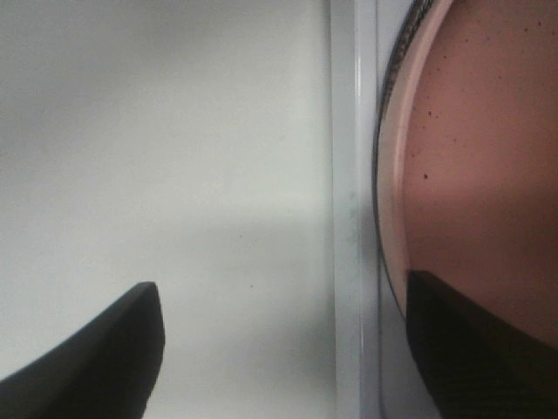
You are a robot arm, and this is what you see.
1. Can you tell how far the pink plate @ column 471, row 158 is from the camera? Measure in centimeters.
16.4
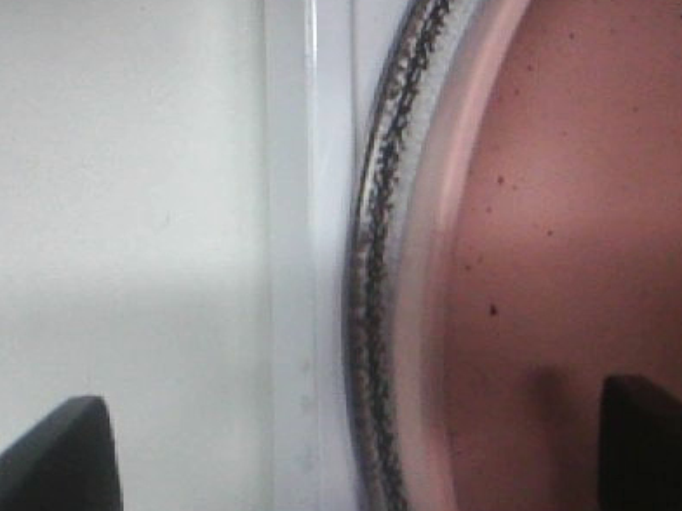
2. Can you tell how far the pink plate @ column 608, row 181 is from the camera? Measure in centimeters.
15.9
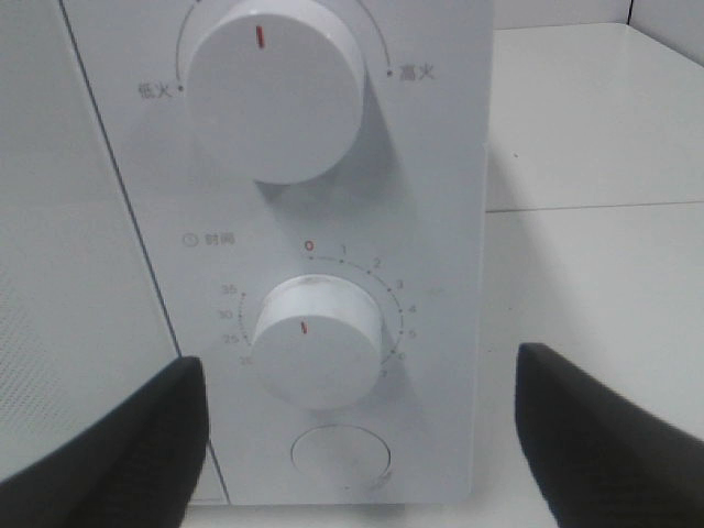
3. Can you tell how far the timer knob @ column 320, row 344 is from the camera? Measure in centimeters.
14.3
